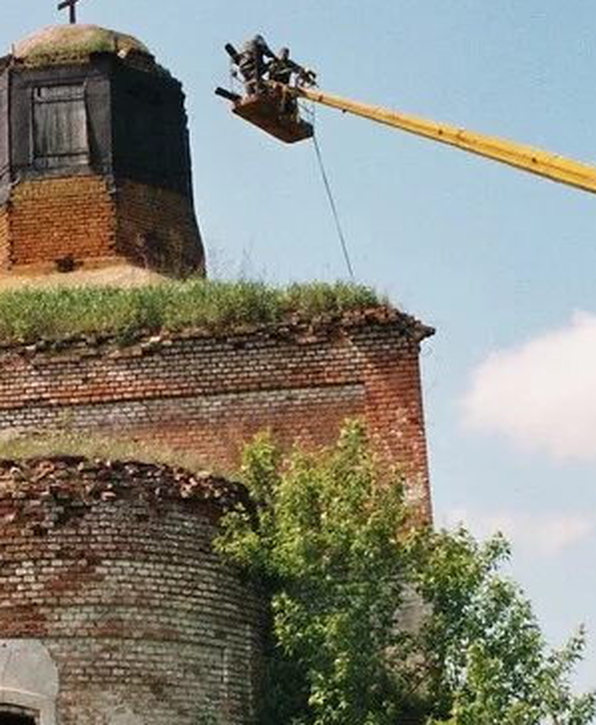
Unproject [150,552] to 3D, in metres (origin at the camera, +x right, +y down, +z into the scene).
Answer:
(-1.07, 1.38, 12.03)

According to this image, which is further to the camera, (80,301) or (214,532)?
(80,301)

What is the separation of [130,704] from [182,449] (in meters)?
4.69

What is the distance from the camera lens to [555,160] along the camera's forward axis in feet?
53.5

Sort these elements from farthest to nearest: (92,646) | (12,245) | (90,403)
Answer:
(12,245)
(90,403)
(92,646)

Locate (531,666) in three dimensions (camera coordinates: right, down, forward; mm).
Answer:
(1745, 2278, 12520)

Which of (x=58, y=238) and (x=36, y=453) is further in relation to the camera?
(x=58, y=238)

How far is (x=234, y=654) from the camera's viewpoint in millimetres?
12263

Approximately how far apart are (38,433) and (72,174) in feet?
15.5

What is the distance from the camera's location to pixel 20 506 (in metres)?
11.8

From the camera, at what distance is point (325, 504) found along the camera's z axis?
42.7 ft

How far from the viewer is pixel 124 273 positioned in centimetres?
1888

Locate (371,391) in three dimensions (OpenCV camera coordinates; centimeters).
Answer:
(70, 28, 1605)

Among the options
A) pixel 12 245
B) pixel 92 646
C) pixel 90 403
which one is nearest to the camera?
pixel 92 646

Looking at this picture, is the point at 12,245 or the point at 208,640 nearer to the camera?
the point at 208,640

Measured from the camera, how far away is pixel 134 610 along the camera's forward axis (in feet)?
38.7

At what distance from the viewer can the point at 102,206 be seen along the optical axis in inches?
767

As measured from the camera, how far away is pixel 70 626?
455 inches

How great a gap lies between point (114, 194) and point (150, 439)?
14.8 feet

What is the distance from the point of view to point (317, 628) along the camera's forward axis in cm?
1207

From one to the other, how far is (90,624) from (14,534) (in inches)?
33.3

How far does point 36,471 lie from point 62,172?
27.2ft

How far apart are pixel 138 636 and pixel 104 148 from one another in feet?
30.4
